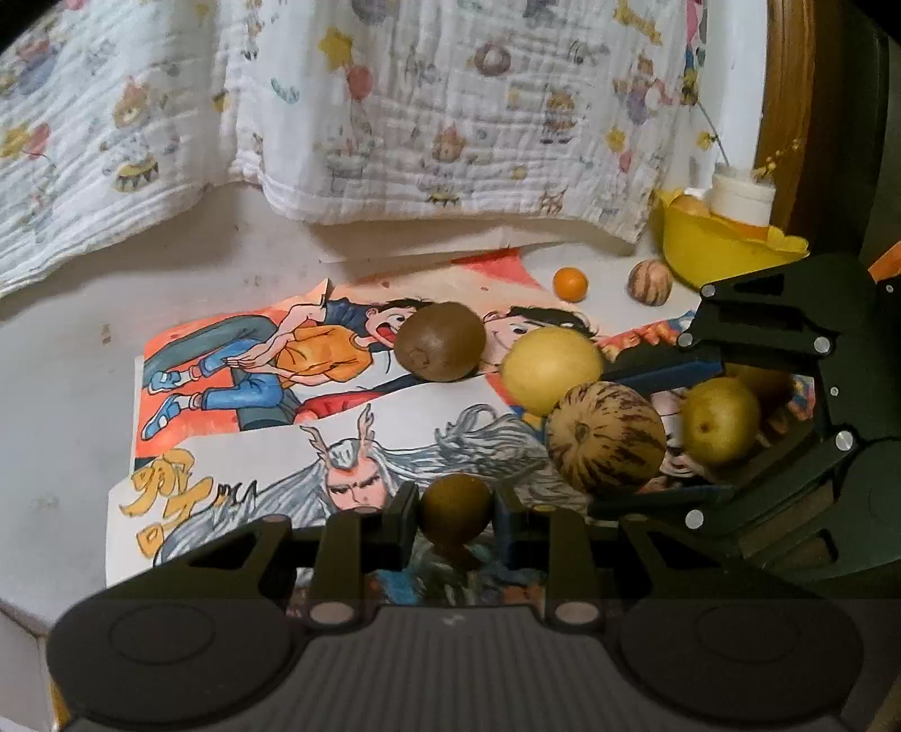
Would a gripper nudging the comic posters straight to the image's vertical midline push it left or right?
=> right
Could the gripper sweep through the whole right half of the photo and hit the yellow-green pear?
=> yes
Sweeping the small olive-brown fruit seen at (455, 507) farther from the white cup: fingers go on which side of the small olive-brown fruit seen at (455, 507), left or right, in the camera view?
=> right
A scan reads the image's pixels row by row starting from the bottom. Which does it reach first, the white cup or the brown kiwi?
=> the brown kiwi
Using screen coordinates where y increases downward, is the dy needed to move a cursor from the brown kiwi to the small olive-brown fruit seen at (455, 507) positive or negative?
=> positive
If the frame stays fixed, which way must the picture move to put the yellow-green pear in the centre, left or right?
=> left
